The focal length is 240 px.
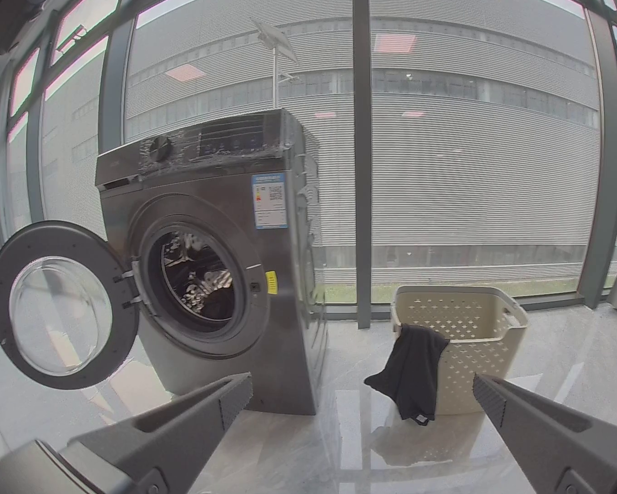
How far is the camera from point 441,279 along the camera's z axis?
42.32 inches

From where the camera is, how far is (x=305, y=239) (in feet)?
1.953

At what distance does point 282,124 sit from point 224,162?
5.56 inches

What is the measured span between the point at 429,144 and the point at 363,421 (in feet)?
3.625

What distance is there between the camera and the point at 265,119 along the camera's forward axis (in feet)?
1.447

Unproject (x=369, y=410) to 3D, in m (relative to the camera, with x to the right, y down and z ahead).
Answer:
(0.179, 0.532, 0.648)

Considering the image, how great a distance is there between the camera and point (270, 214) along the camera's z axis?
491mm

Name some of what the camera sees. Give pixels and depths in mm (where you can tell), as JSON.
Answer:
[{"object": "black garment", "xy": [409, 373], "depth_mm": 497}, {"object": "pale stone floor", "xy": [429, 472]}, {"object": "laundry basket", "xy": [474, 322], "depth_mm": 672}, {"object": "washing machine", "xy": [282, 273], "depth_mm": 522}]

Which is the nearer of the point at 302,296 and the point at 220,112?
the point at 302,296

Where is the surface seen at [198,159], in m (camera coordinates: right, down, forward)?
(-0.238, -0.184, 0.480)

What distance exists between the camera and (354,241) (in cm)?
110.3

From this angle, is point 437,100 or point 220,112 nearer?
point 437,100

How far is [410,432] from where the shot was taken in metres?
0.537

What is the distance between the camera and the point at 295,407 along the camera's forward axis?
64.8 centimetres

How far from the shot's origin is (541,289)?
96.5 centimetres

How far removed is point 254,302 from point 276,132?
14.96 inches

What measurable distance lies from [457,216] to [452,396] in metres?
0.793
